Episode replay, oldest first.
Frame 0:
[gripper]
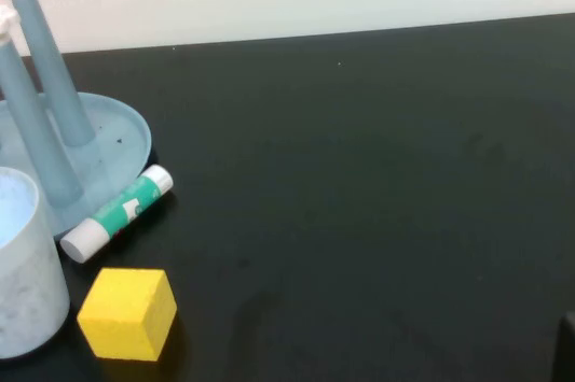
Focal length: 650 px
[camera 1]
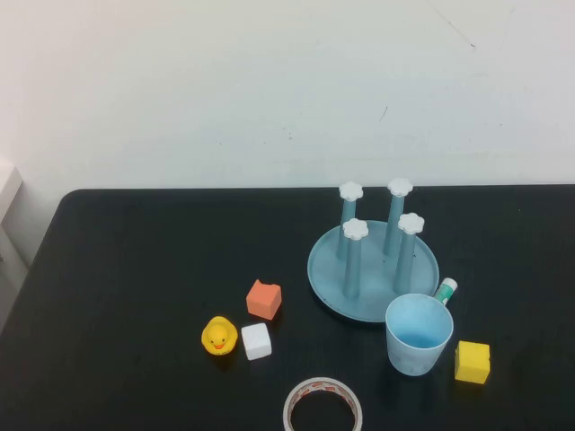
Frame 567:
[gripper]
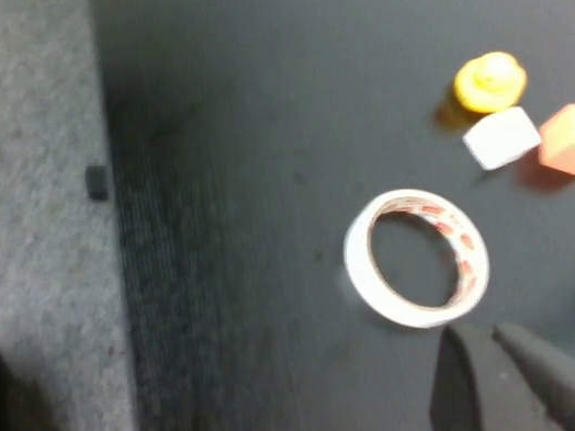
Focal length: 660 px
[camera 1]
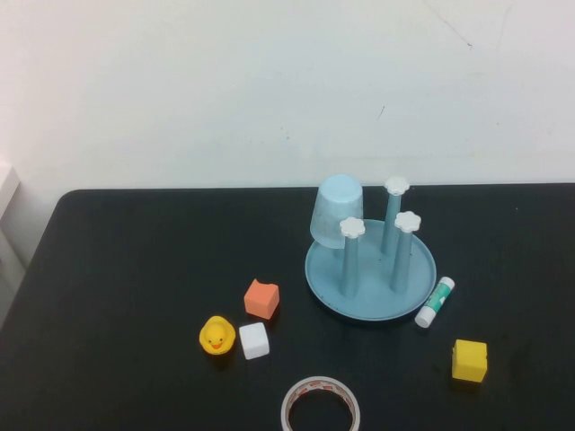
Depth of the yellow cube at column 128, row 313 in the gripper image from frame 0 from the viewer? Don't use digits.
Two hundred eighty-seven millimetres

